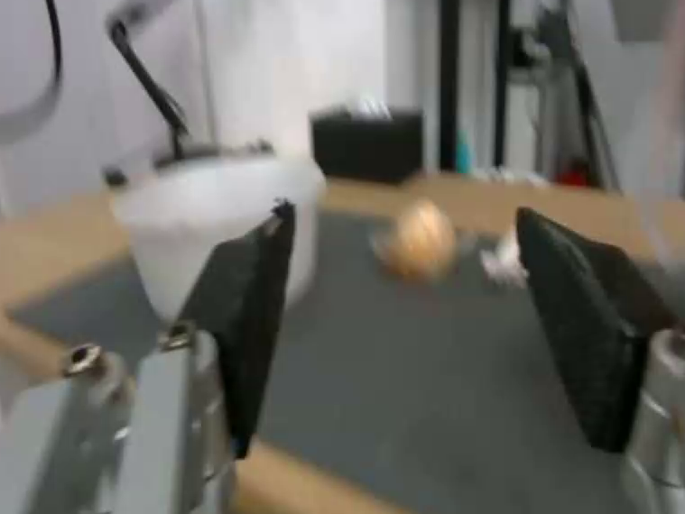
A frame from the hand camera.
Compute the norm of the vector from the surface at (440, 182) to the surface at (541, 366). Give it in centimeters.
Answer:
Roughly 48.1 centimeters.
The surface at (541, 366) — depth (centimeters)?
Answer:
Roughly 37.1 centimeters from the viewpoint.
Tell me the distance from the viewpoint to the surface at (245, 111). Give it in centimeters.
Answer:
Approximately 114.4 centimeters.
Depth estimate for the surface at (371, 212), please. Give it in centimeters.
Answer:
71.7 centimeters or so.
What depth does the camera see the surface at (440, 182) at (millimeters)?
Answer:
It's about 818 millimeters away.
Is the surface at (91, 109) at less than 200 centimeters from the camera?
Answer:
Yes
